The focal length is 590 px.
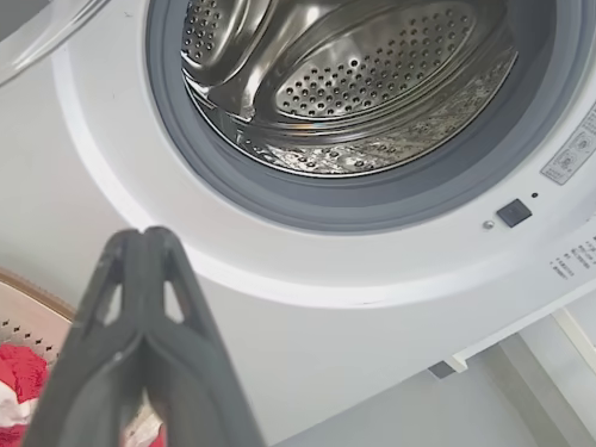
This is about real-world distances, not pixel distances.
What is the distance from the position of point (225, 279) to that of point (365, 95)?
44.0 centimetres

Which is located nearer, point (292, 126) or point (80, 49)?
point (80, 49)

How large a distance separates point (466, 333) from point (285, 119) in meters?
0.44

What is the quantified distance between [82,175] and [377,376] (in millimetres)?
380

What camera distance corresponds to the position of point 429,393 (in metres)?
1.43

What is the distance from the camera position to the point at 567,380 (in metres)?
2.06

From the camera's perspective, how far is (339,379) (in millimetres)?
672

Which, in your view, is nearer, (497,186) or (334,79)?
(497,186)

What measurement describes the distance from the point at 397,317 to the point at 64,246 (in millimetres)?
341

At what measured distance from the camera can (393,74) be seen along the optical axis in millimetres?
895

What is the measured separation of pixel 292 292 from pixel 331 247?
0.06 metres

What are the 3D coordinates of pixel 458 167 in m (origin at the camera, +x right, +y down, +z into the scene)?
(0.138, -0.050, 0.554)

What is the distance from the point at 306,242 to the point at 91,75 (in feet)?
0.84

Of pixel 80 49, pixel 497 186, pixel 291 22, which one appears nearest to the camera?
pixel 80 49

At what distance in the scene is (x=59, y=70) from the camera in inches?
18.16

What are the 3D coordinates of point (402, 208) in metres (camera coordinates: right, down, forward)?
(0.093, -0.015, 0.569)

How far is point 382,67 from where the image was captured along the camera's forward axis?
0.89 m

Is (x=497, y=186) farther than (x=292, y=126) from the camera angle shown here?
No

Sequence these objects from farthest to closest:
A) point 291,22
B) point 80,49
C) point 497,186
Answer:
point 291,22 > point 497,186 > point 80,49

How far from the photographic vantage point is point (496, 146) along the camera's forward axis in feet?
1.76

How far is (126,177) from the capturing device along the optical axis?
21.01 inches

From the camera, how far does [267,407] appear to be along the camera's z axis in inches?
27.68

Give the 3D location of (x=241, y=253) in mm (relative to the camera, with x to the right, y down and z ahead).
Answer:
(-57, 30, 586)
